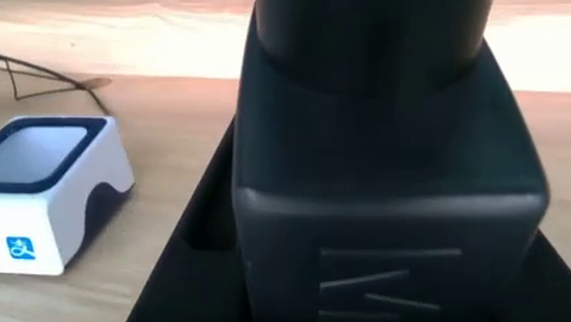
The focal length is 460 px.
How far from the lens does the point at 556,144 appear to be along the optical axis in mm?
456

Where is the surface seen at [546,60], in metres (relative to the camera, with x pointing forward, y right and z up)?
(0.487, 0.291, 0.111)

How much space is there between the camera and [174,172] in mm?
458

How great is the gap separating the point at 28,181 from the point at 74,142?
4.8 cm

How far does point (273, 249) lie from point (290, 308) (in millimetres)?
13

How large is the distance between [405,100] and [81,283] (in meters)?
0.35

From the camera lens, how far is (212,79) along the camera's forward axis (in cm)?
64.0

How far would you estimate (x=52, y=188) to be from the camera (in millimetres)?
322

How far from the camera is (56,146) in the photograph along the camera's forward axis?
373 mm

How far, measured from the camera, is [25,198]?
315mm

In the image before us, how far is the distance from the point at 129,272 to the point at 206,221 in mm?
302

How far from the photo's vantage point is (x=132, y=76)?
677mm

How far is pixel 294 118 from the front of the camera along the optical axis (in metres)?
0.06

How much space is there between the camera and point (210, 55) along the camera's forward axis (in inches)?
24.50

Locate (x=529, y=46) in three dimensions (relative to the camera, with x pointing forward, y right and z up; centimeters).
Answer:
(48.6, 27.1, 12.6)

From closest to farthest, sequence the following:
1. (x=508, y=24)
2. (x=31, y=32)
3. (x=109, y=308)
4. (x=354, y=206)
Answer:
(x=354, y=206) → (x=109, y=308) → (x=508, y=24) → (x=31, y=32)

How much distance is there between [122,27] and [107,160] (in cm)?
33.5

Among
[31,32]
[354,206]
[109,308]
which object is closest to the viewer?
[354,206]

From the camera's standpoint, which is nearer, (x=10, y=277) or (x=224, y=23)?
(x=10, y=277)

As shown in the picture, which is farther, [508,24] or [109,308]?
[508,24]

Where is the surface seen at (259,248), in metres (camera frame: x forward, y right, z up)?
(0.059, -0.003, -0.011)

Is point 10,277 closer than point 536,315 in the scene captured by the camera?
No
